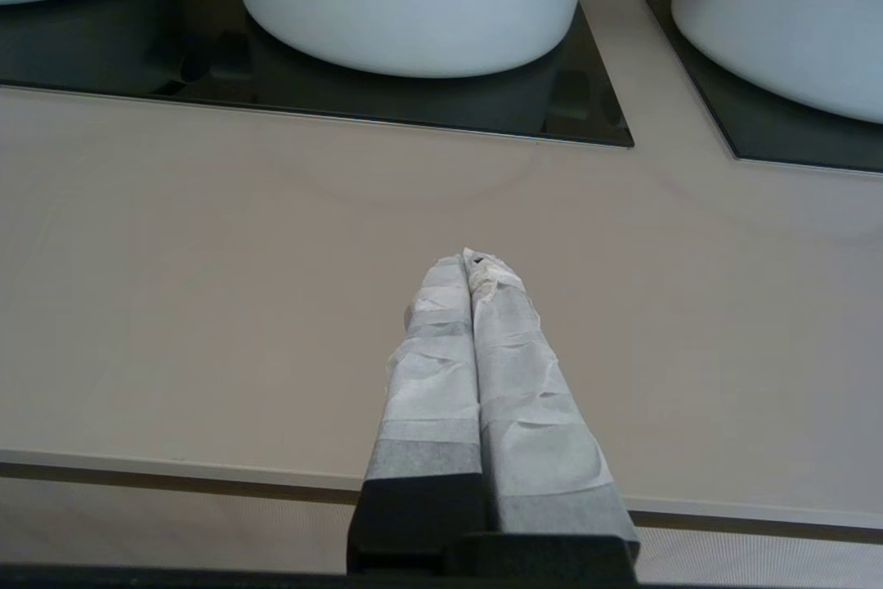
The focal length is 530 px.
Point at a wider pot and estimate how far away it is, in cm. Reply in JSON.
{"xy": [410, 36], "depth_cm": 41.3}
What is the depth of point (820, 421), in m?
0.27
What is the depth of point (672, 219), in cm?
36.3
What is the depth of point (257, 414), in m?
0.25
